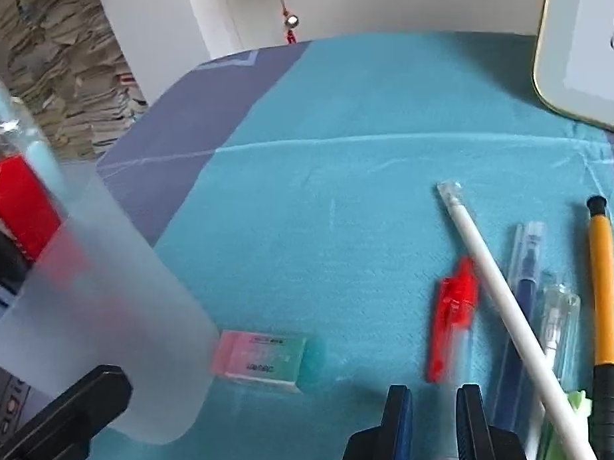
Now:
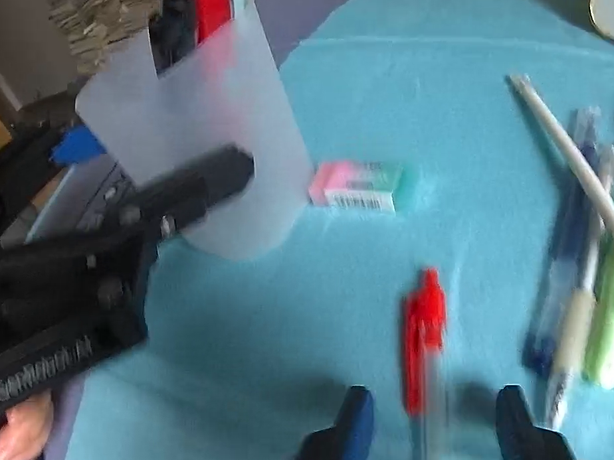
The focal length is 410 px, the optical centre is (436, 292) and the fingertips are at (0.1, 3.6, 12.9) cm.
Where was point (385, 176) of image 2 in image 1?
[286, 354]
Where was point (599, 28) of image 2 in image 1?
[546, 101]
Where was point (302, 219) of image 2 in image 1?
[211, 397]
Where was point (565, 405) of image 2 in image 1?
out of view
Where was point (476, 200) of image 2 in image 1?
[396, 373]
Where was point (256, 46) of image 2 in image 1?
[108, 233]
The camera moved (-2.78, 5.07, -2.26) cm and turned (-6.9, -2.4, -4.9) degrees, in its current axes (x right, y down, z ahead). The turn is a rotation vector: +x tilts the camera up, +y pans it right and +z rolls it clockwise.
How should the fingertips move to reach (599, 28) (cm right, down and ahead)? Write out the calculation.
Match in image 1: (546, 101)
Lens distortion: too large to triangulate
Depth by eye ≈ 22.8 cm
Right of the camera ≈ 11.4 cm
Down from the camera ≈ -18.6 cm
From the fingertips = (right, down, depth) − fingertips = (11.4, -18.6, 22.8) − (0.1, 3.6, 12.9) = (11.3, -22.2, 9.9) cm
Between the fingers? no
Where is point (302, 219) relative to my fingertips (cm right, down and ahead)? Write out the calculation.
Match in image 1: (211, 397)
Lens distortion: too large to triangulate
Depth by eye ≈ 17.4 cm
Right of the camera ≈ -6.0 cm
Down from the camera ≈ -3.2 cm
From the fingertips = (right, down, depth) − fingertips = (-6.0, -3.2, 17.4) − (0.1, 3.6, 12.9) = (-6.1, -6.8, 4.5) cm
Between the fingers? no
